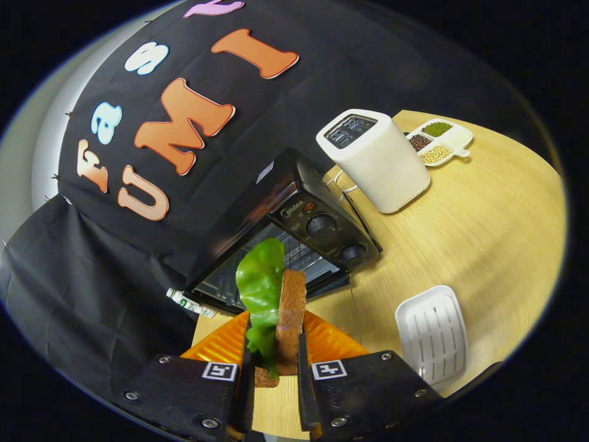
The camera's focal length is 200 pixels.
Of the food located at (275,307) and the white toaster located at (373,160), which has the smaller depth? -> food
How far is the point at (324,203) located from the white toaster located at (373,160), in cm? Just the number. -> 11.0
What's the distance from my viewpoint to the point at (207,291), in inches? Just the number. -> 13.1
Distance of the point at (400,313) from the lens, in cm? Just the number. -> 21.7
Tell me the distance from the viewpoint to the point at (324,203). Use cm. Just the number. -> 21.0
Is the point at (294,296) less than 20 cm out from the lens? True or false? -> true
